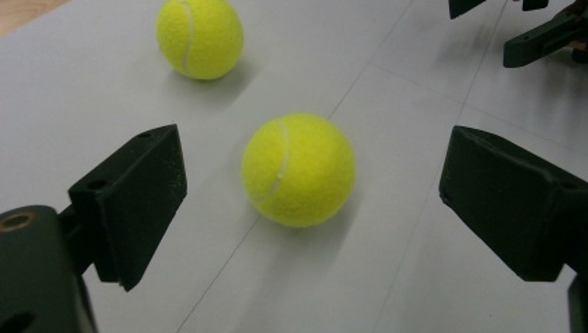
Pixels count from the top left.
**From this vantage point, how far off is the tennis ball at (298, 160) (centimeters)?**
That's 15.1 centimeters.

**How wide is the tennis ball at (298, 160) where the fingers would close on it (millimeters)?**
62 millimeters

